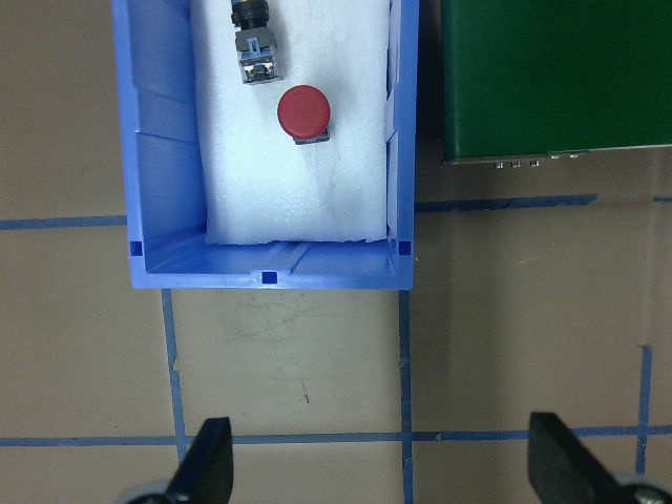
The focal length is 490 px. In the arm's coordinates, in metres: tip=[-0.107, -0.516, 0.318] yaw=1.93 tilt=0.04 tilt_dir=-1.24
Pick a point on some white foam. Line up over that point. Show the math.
White foam: at (274, 189)
Going straight down, the gripper lands at: (366, 275)
Gap right in the image ≈ -0.081 m
Gap up in the image ≈ 0.085 m
Image right, in the arm's axes = (cos(yaw), sin(yaw)) = (cos(1.93), sin(1.93)) = (-0.352, 0.936)
Image up, in the arm's axes = (-sin(yaw), cos(yaw)) = (-0.936, -0.352)
Move = gap right × image right + gap up × image up = -0.081 × (-0.352, 0.936) + 0.085 × (-0.936, -0.352) = (-0.051, -0.106) m
Goal = tip + move = (-0.107, -0.516) + (-0.051, -0.106) = (-0.158, -0.622) m
Distance to move = √((-0.051)² + (-0.106)²) = 0.118 m
Lined up before the move (within 0.02 m)? 0.118 ≥ 0.02, so no
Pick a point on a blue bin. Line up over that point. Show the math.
Blue bin: at (171, 256)
Going straight down, the gripper lands at: (366, 275)
Gap right in the image ≈ -0.154 m
Gap up in the image ≈ 0.032 m
Image right, in the arm's axes = (cos(yaw), sin(yaw)) = (cos(1.93), sin(1.93)) = (-0.352, 0.936)
Image up, in the arm's axes = (-sin(yaw), cos(yaw)) = (-0.936, -0.352)
Move = gap right × image right + gap up × image up = -0.154 × (-0.352, 0.936) + 0.032 × (-0.936, -0.352) = (0.024, -0.155) m
Goal = tip + move = (-0.107, -0.516) + (0.024, -0.155) = (-0.083, -0.671) m
Distance to move = √(0.024² + (-0.155)²) = 0.157 m
Lined up before the move (within 0.02 m)? 0.157 ≥ 0.02, so no
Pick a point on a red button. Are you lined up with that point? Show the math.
Red button: at (305, 112)
Going straight down, the gripper lands at: (366, 275)
Gap right in the image ≈ -0.043 m
Gap up in the image ≈ 0.138 m
Image right, in the arm's axes = (cos(yaw), sin(yaw)) = (cos(1.93), sin(1.93)) = (-0.352, 0.936)
Image up, in the arm's axes = (-sin(yaw), cos(yaw)) = (-0.936, -0.352)
Move = gap right × image right + gap up × image up = -0.043 × (-0.352, 0.936) + 0.138 × (-0.936, -0.352) = (-0.114, -0.089) m
Goal = tip + move = (-0.107, -0.516) + (-0.114, -0.089) = (-0.221, -0.605) m
Distance to move = √((-0.114)² + (-0.089)²) = 0.145 m
Lined up (within 0.02 m)? 0.145 ≥ 0.02, so no
